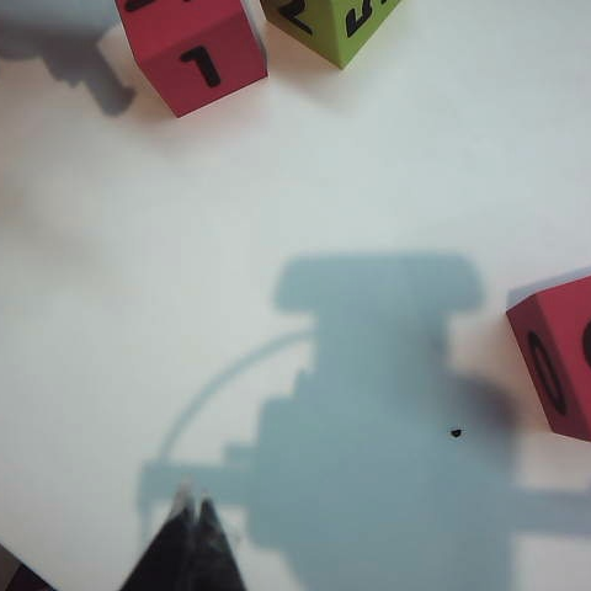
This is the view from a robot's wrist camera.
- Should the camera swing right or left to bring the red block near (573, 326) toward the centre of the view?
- right
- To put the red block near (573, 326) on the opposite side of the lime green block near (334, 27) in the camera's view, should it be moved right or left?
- left
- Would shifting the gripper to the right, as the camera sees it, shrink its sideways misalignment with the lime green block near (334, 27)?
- yes
